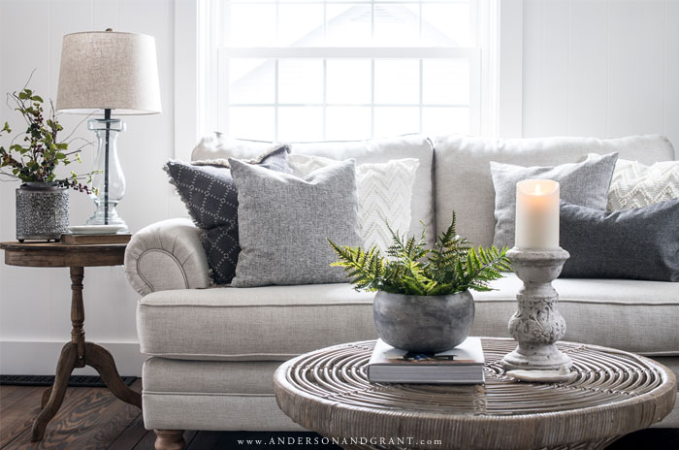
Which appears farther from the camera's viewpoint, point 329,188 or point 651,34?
point 651,34

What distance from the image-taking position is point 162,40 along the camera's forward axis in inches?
123

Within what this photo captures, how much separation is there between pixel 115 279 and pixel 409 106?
161cm

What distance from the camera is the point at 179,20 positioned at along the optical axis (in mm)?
3109

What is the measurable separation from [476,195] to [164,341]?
1.32 meters

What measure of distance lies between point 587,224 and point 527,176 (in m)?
0.34

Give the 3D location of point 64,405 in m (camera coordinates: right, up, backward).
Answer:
(-1.06, -0.70, -2.65)

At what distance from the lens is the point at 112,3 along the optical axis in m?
3.12

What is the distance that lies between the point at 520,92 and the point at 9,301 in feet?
8.32

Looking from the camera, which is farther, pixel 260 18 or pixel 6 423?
pixel 260 18

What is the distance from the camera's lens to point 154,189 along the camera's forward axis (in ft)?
10.3

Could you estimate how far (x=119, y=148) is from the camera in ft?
10.3

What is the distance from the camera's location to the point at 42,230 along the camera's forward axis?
2500mm

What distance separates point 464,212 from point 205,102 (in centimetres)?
137

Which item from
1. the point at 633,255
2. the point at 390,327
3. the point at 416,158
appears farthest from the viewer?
the point at 416,158

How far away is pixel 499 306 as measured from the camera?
6.40ft

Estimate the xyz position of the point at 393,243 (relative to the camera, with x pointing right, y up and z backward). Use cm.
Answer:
(19, -7, -240)

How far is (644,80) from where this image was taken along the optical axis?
124 inches

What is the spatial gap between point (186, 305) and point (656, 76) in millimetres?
2420

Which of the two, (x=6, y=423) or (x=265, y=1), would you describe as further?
(x=265, y=1)

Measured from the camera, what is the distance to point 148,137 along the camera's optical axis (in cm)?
313

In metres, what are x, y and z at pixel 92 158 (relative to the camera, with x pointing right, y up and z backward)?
(-1.13, 0.30, -3.14)

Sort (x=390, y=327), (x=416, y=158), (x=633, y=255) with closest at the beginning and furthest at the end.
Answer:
(x=390, y=327)
(x=633, y=255)
(x=416, y=158)
